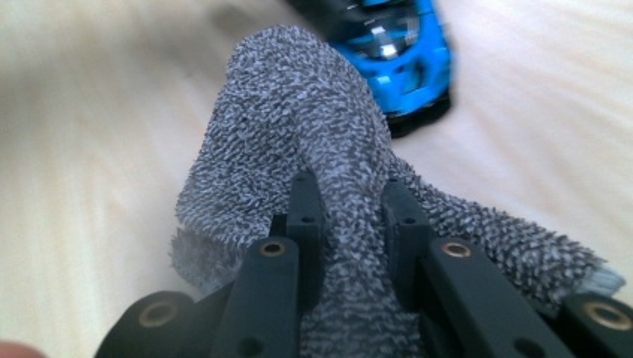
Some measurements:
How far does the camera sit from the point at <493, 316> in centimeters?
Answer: 4.9
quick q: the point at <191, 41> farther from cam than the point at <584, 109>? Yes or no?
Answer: Yes.
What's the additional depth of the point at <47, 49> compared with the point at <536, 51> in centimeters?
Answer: 9.8
